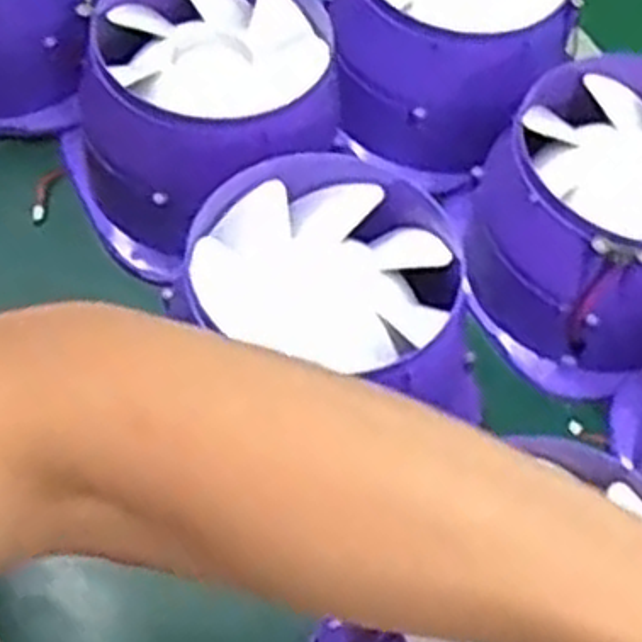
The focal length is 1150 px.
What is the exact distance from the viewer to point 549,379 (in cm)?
55.8

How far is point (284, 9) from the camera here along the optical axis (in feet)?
1.80

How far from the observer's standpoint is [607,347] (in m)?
0.54

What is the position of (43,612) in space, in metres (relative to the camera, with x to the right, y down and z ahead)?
(-0.112, 0.117, 0.467)

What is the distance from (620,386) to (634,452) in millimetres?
32

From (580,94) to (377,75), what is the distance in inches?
3.91

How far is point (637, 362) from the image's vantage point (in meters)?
0.55

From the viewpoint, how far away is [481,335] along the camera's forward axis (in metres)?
0.55

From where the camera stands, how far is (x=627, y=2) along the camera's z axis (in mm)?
1080

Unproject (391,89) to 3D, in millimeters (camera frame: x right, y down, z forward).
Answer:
(35, -115, 562)

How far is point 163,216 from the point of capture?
530 millimetres

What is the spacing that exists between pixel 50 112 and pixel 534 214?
10.12 inches

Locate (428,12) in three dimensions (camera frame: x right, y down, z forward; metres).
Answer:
(0.055, -0.157, 0.577)

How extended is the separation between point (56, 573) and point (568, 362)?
255 millimetres

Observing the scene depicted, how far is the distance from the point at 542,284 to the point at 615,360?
0.191 ft

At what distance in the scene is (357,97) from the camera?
1.856 ft

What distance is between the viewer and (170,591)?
47.8 centimetres

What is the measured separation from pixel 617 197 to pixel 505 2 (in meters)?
0.14
